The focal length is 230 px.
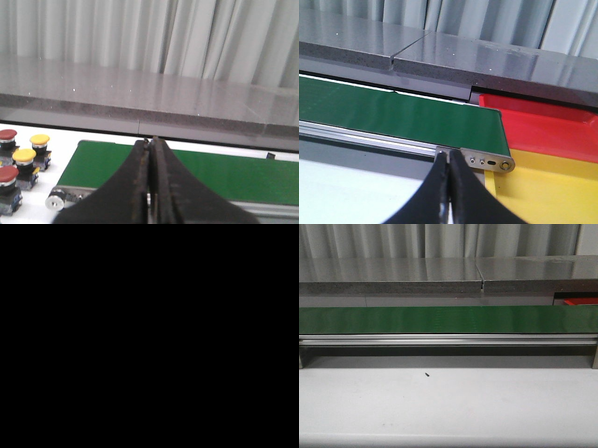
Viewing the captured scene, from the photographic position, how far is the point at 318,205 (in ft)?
0.982

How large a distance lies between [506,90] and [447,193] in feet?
1.821

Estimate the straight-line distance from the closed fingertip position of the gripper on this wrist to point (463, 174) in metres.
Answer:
0.029

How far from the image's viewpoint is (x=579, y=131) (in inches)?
22.94

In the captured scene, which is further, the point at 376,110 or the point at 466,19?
the point at 466,19

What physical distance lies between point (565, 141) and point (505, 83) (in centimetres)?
20.1

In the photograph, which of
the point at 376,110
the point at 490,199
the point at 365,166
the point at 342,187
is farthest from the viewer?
the point at 376,110

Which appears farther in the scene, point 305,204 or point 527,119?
point 527,119

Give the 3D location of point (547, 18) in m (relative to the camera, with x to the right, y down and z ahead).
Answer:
(0.459, -0.417, 1.090)

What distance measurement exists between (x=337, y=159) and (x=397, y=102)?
140mm

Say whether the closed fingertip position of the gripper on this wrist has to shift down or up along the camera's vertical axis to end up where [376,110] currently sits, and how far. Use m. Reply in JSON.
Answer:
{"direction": "up", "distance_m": 0.026}

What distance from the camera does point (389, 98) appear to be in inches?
17.65

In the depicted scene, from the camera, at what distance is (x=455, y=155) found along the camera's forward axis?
0.352 ft

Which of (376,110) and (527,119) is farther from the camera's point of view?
(527,119)

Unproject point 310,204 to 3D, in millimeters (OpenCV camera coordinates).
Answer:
(-182, 126, 298)

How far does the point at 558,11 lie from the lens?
104.8cm

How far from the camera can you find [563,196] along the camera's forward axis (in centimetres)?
36.2

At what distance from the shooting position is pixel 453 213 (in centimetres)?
9.2

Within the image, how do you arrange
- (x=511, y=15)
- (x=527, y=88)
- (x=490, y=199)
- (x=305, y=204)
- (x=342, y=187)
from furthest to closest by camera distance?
(x=511, y=15) → (x=527, y=88) → (x=342, y=187) → (x=305, y=204) → (x=490, y=199)

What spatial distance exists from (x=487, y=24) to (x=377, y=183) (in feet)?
3.241

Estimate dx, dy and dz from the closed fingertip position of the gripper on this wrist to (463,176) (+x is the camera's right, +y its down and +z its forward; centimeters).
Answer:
(0.4, -0.5, -2.9)

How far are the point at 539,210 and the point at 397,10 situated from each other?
1071mm

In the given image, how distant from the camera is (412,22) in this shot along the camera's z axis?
43.76 inches

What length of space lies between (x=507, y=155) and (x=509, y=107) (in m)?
0.328

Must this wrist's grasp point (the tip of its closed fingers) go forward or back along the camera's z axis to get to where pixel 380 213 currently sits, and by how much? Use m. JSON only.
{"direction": "forward", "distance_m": 0.184}

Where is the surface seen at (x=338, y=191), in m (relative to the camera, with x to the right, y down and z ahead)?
(-0.157, 0.118, 0.324)

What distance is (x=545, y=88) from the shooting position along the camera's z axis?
1.950 ft
